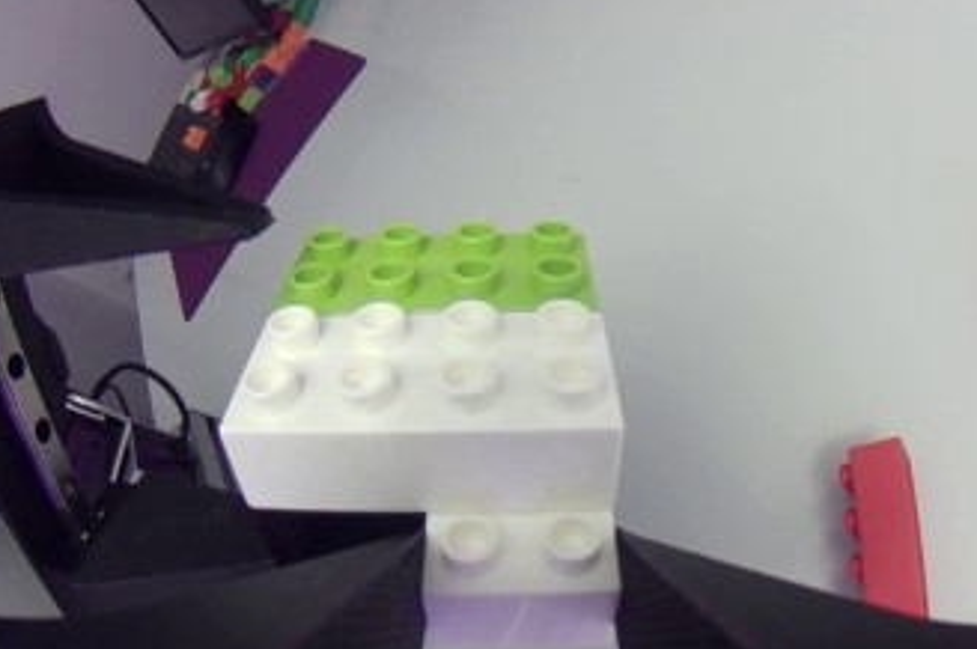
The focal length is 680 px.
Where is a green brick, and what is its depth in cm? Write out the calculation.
Pixel: (415, 269)
Opposite edges: (292, 269), (587, 263)
Size in pixels = √((587 - 292)² + (269 - 263)²) = 295 px
Physical size ≈ 6.0 cm
Depth = focal length · physical size / size in pixels = 680 · 6.0 / 295 = 13.8 cm
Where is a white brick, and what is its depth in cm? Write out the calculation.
Pixel: (409, 409)
Opposite edges: (230, 406), (618, 406)
Size in pixels = 618 - 230 = 388 px
Physical size ≈ 6.4 cm
Depth = focal length · physical size / size in pixels = 680 · 6.4 / 388 = 11.2 cm
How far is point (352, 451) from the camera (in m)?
0.103
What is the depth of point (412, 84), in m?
0.555
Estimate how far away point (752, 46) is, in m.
0.333
